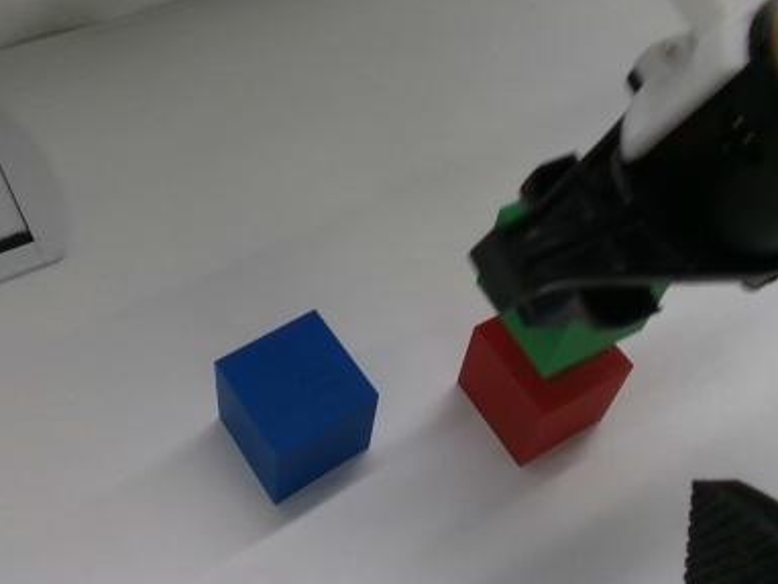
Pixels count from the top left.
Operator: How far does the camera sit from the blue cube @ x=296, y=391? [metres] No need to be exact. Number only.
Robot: 0.37
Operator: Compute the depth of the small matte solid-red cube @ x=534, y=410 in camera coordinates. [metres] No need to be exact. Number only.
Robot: 0.37
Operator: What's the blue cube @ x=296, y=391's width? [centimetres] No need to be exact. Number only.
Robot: 6
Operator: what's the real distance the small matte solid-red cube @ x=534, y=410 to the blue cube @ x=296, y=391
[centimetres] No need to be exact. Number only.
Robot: 10
